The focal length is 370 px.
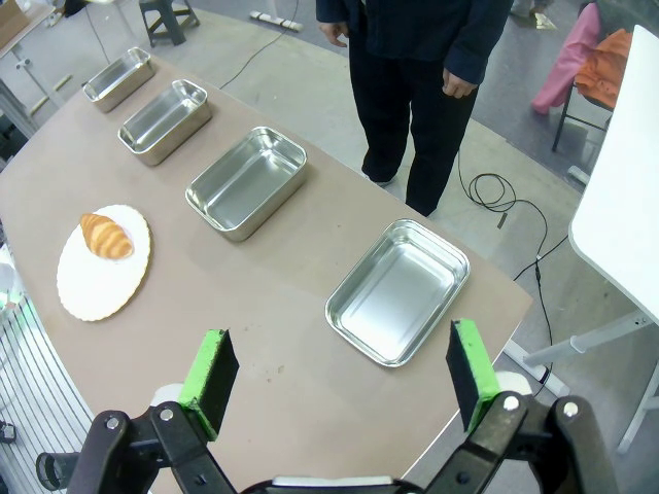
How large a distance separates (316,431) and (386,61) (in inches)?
34.98

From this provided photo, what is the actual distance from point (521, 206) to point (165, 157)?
4.878 ft

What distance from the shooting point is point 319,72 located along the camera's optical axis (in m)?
1.998

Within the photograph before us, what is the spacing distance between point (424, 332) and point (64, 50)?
13.167ft

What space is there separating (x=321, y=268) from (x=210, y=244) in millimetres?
188

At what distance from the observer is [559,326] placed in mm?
1303

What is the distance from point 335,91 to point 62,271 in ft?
5.655

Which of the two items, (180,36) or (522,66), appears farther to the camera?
(180,36)

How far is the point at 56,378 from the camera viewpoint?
0.647m

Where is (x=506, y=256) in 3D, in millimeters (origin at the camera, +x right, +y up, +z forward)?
(745, -9, 1459)

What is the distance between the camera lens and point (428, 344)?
48.7 centimetres

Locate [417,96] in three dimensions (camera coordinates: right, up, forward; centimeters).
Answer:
(23.9, 43.3, 93.9)

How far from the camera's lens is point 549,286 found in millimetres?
1380

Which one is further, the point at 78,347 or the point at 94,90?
the point at 94,90

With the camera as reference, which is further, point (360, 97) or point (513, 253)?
point (513, 253)

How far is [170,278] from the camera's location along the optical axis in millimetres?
565

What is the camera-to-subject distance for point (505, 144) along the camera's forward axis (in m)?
1.691

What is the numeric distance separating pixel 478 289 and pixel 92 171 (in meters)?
0.794

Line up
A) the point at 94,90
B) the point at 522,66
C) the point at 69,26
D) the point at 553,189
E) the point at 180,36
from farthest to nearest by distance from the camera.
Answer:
the point at 69,26 > the point at 180,36 > the point at 522,66 > the point at 553,189 > the point at 94,90

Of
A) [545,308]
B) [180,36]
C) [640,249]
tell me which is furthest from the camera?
[180,36]

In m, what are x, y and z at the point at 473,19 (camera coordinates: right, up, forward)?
(0.284, 0.468, 0.597)

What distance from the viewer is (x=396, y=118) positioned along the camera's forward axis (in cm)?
117.9

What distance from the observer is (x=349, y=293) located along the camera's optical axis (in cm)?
51.8
